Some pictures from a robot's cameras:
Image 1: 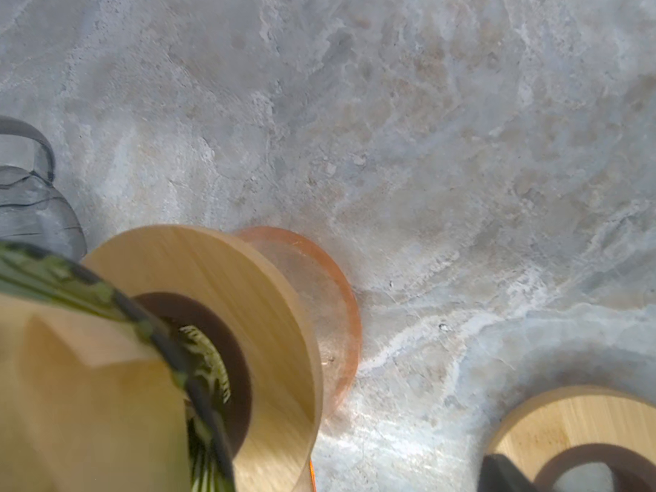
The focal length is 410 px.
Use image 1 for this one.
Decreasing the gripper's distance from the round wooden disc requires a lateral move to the right.
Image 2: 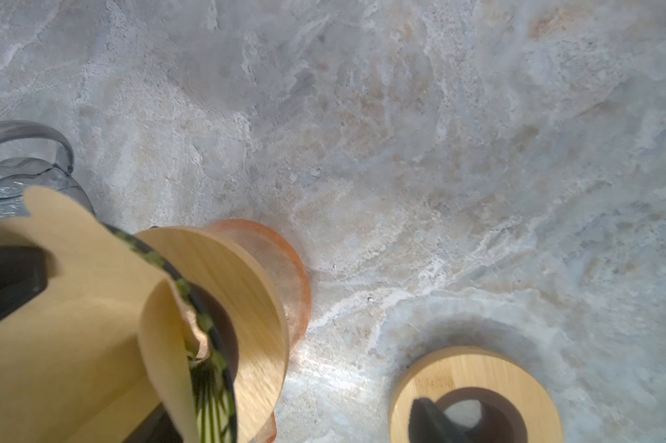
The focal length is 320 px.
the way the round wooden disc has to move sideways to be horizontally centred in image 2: right.
